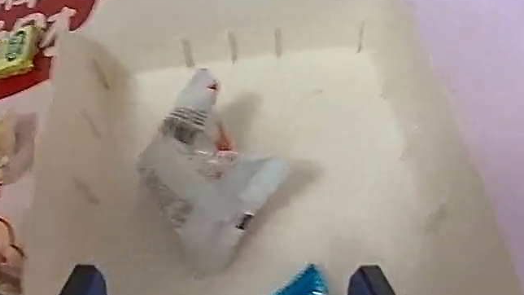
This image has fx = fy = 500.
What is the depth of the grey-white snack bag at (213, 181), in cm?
29.8
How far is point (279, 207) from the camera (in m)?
0.33
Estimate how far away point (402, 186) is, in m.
0.33
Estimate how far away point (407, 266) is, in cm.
29.5
